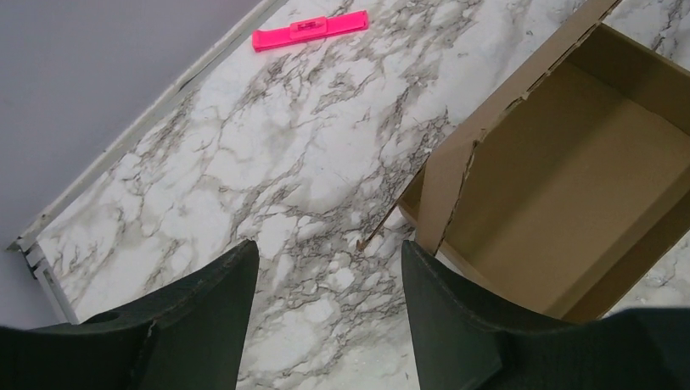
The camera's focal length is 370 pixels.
Of the surface at (339, 298) and the pink marker at (310, 30), the one farther from the camera is the pink marker at (310, 30).
The surface at (625, 30) has a depth from the camera of 41 centimetres.
The depth of the surface at (648, 247) is 33 centimetres.
The range from the camera to the surface at (373, 238) is 41 centimetres.
The surface at (651, 106) sits 37 centimetres from the camera.
